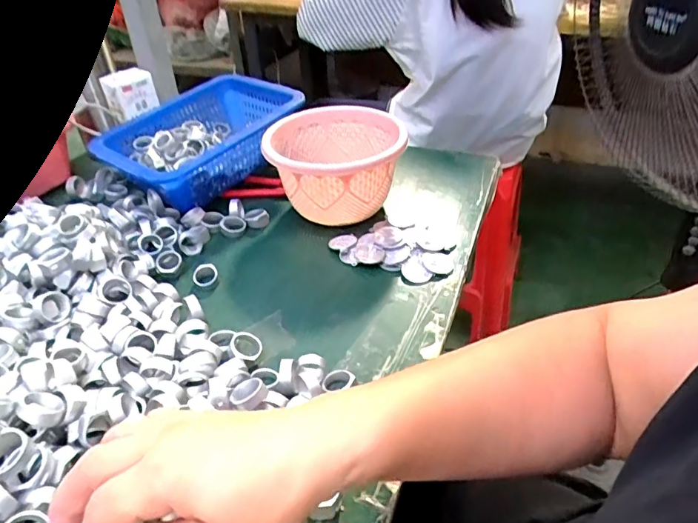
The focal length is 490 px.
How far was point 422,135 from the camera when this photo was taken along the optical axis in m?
1.022

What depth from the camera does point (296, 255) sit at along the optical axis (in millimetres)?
494

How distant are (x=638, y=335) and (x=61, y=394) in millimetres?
360

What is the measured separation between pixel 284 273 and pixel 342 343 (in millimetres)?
109

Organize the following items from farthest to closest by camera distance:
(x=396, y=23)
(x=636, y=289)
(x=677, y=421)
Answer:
(x=636, y=289) > (x=396, y=23) > (x=677, y=421)

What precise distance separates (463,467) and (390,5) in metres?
0.793

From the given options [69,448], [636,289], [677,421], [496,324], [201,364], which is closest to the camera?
[677,421]

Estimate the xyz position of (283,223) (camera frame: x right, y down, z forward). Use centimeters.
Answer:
(-7.1, -4.2, 53.2)

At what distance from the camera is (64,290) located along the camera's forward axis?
42.6 cm

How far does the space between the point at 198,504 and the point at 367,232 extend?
338mm

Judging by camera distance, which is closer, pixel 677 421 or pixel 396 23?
pixel 677 421

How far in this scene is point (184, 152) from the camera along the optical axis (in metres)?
0.538

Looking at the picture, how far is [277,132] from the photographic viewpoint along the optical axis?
520 millimetres

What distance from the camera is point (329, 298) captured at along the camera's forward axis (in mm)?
443

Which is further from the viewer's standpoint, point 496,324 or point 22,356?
point 496,324

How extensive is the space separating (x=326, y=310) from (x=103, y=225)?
236 mm

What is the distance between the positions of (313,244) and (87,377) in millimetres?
235

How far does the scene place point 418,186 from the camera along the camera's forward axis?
591 mm

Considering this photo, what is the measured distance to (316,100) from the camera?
1.951m

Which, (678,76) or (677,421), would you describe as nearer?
(677,421)

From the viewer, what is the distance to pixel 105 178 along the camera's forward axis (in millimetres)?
606

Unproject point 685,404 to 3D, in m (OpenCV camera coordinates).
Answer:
(0.140, 0.060, 0.203)

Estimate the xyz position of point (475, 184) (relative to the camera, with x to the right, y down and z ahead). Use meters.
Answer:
(0.153, -0.094, 0.593)
